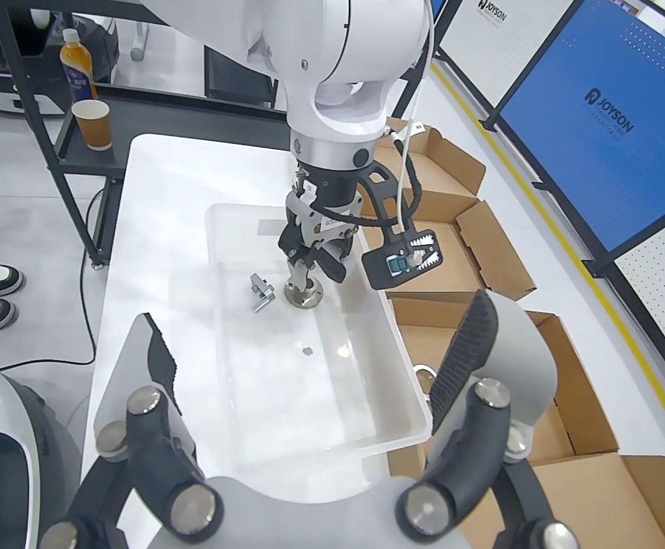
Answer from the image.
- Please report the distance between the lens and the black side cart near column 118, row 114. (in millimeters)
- about 766 mm
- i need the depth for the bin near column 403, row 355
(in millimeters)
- about 324 mm
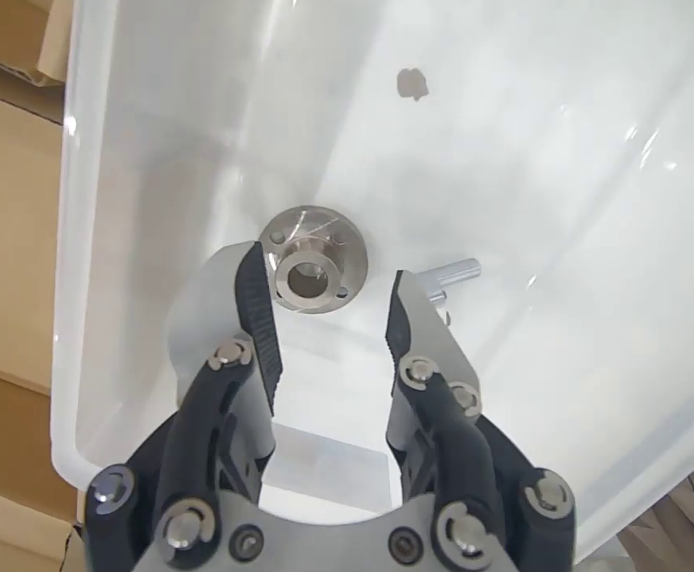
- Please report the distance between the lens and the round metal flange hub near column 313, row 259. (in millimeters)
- about 168 mm
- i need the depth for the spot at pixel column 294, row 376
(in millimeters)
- about 228 mm
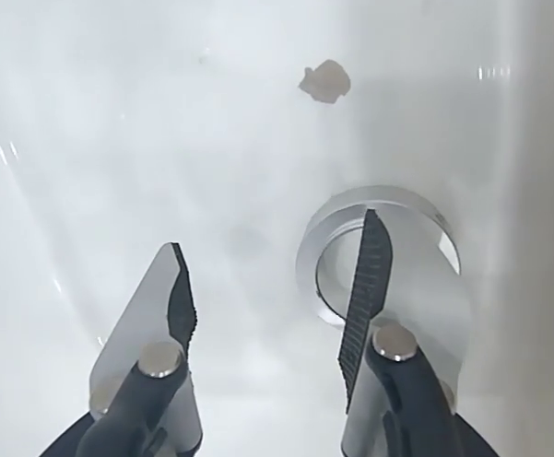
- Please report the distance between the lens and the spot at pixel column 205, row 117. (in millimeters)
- about 143 mm
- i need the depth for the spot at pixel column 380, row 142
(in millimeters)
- about 133 mm
